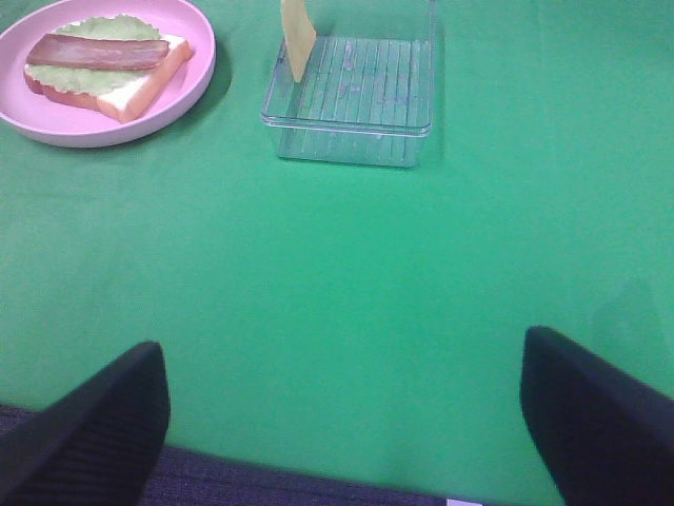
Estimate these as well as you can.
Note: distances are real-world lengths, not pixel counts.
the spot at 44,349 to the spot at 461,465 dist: 277 mm
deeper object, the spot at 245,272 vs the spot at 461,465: The spot at 245,272
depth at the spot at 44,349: 354 mm
